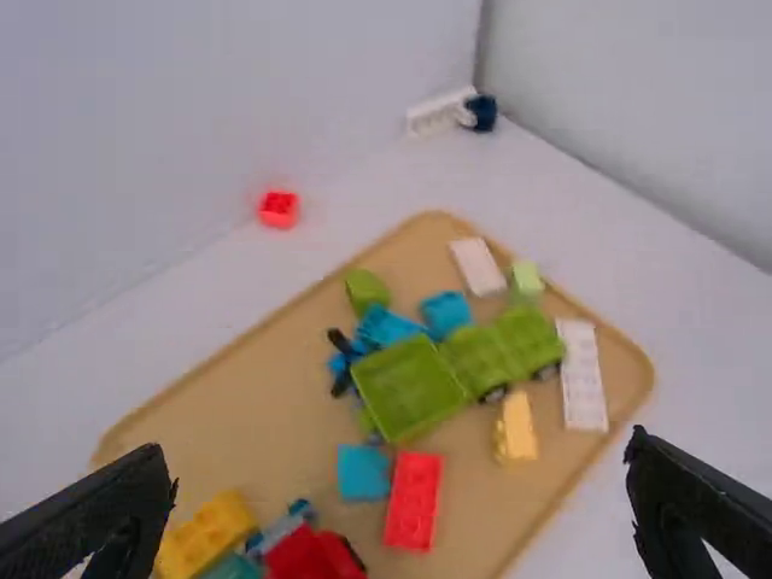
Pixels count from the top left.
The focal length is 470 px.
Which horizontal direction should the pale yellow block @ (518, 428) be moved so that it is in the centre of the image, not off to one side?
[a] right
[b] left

b

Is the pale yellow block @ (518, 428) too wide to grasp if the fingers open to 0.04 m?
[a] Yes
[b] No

b

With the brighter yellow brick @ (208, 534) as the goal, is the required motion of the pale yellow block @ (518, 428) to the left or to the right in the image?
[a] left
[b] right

a

